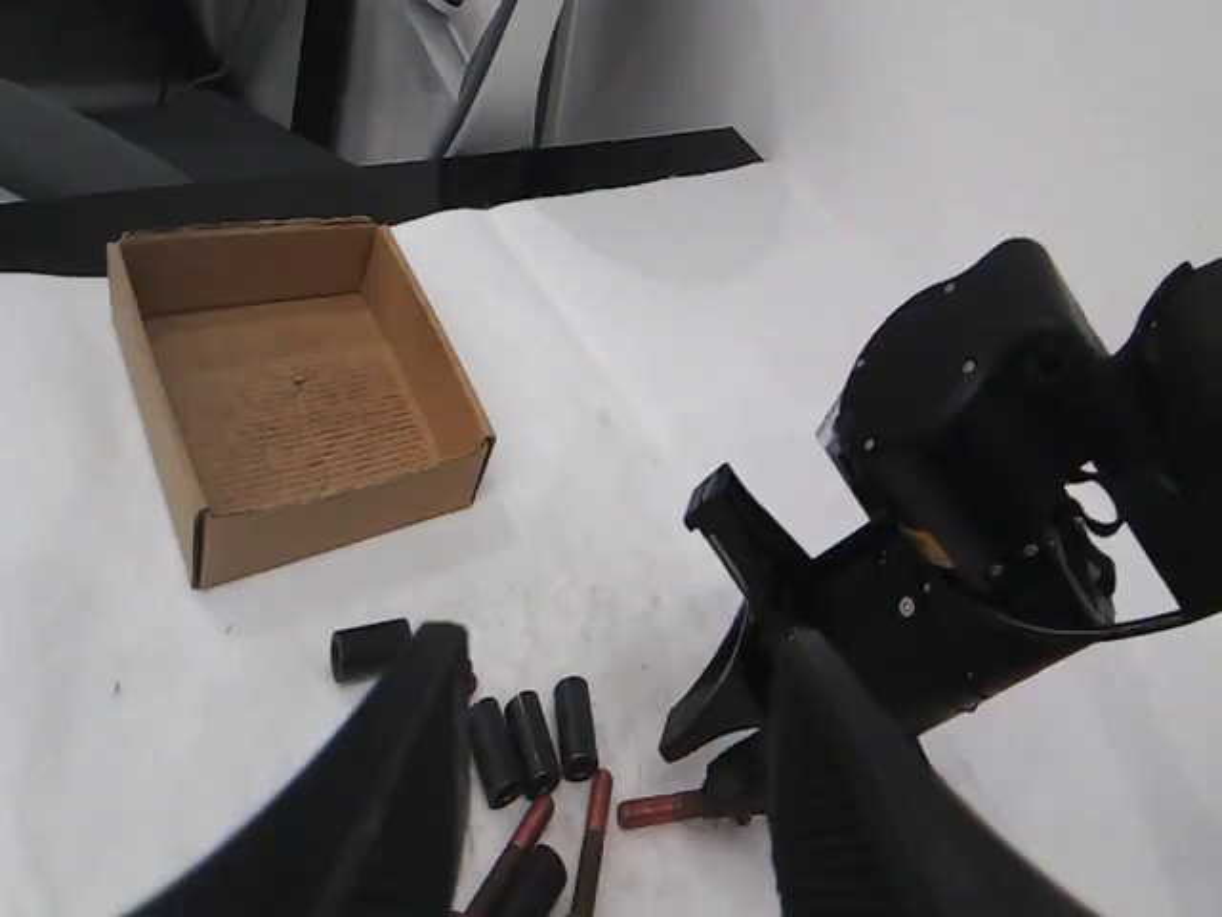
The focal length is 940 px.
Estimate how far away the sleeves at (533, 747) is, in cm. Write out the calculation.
Real size ≈ 3.5 cm
Edges: (519, 695), (545, 791)
Size in the image = √((545 − 519)² + (791 − 695)²) = 99 px
Distance from the camera = focal length × real size ÷ size in the image = 940 × 3.5 ÷ 99 = 33.2 cm
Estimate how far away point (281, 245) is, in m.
0.444
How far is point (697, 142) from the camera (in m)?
0.735
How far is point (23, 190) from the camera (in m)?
0.567
